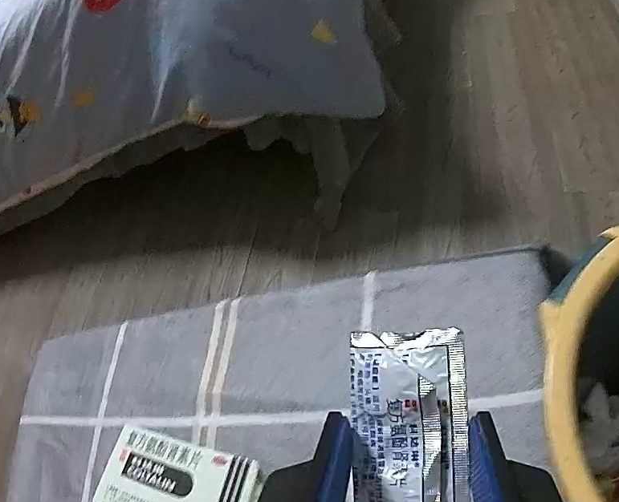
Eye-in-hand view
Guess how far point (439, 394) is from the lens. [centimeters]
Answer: 11.8
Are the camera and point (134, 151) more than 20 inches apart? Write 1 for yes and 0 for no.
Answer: 1
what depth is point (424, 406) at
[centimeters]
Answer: 11.8
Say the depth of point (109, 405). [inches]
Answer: 16.0
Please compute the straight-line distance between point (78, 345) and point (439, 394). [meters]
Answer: 0.453
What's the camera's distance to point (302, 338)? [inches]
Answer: 14.2
